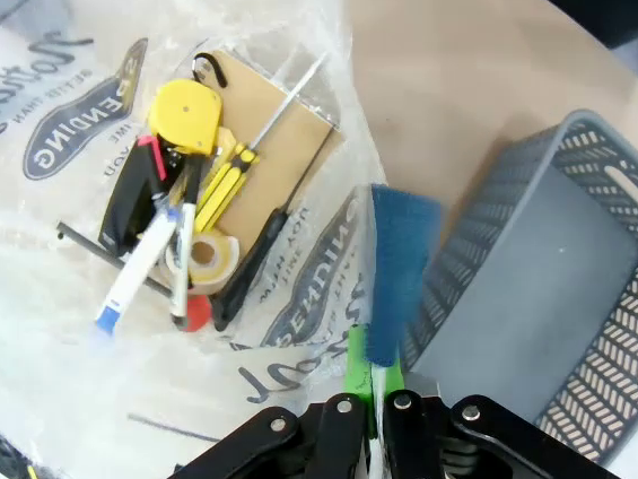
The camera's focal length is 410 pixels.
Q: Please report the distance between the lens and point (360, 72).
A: 36.2 cm.
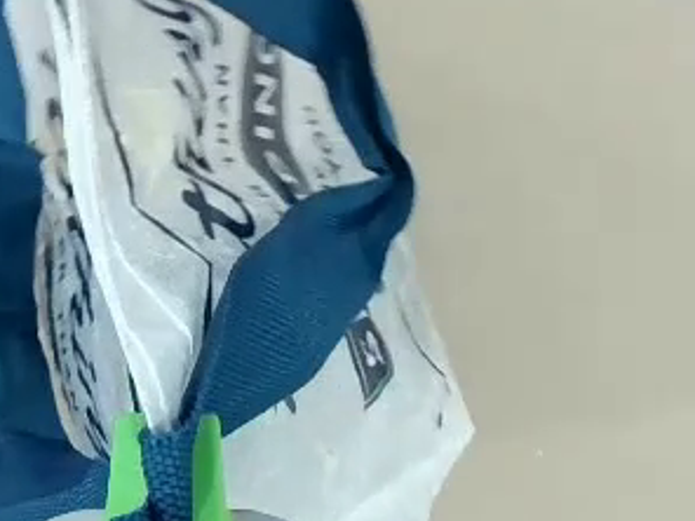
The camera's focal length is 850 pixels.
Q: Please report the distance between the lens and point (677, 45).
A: 50.0 cm.
